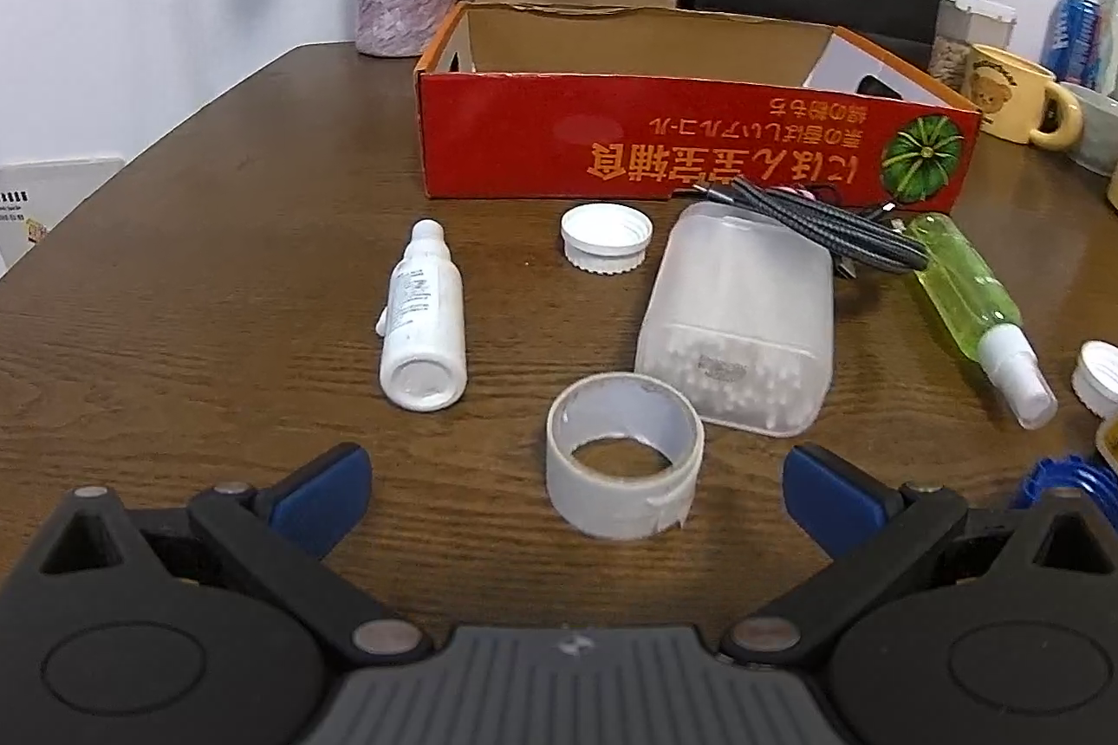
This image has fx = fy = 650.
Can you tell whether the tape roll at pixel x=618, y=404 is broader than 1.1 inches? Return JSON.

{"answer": true}

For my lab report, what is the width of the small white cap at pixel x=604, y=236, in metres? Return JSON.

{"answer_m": 0.039}

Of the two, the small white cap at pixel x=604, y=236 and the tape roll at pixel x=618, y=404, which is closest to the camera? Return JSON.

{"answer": "tape roll"}

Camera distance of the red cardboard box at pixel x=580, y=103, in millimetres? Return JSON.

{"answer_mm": 311}

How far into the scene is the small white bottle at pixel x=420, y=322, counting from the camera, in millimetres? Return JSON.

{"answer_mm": 206}

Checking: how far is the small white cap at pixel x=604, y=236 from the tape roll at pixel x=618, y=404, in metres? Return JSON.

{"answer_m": 0.102}

